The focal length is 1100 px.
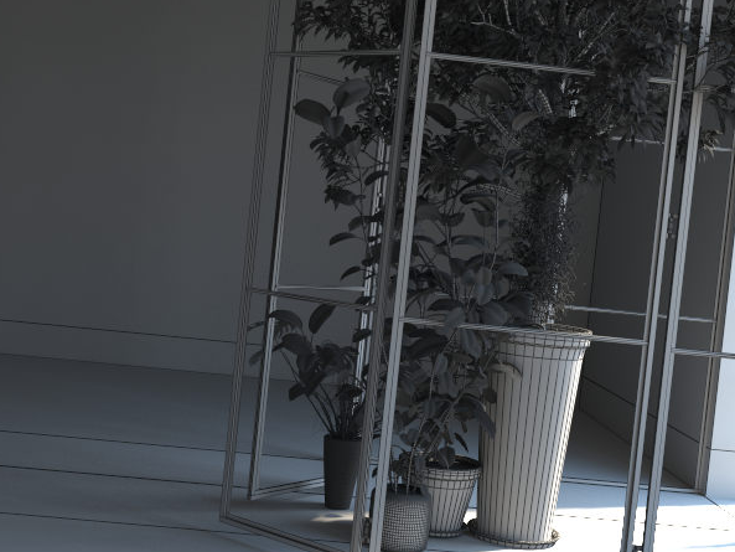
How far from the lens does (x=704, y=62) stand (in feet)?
15.3

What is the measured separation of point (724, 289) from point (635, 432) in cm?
275

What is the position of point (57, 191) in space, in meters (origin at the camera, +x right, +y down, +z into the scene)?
(-2.91, -0.79, 10.34)

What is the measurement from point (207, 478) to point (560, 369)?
2.16 meters

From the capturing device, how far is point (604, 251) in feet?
33.6

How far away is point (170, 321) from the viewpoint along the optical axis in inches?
411

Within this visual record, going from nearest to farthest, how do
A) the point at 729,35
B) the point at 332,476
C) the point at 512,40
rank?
the point at 512,40 < the point at 729,35 < the point at 332,476

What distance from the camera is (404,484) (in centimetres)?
540

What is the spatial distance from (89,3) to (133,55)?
2.05ft

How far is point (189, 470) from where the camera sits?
6417 millimetres

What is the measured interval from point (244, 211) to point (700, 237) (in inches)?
176

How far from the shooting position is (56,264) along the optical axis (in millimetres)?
10368

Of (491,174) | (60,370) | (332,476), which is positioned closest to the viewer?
(491,174)

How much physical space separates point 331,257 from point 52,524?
18.5 feet

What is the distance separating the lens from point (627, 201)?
9624 millimetres

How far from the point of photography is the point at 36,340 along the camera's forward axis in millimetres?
10393

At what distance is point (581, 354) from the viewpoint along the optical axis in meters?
5.53

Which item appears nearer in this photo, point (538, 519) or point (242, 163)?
point (538, 519)

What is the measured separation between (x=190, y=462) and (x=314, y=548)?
1.99 meters

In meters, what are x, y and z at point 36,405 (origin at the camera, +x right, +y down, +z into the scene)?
(-2.39, 0.93, 7.98)

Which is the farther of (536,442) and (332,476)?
(332,476)

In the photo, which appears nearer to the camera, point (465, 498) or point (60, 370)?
point (465, 498)

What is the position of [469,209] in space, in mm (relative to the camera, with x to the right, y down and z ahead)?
(974, -641, 10505)
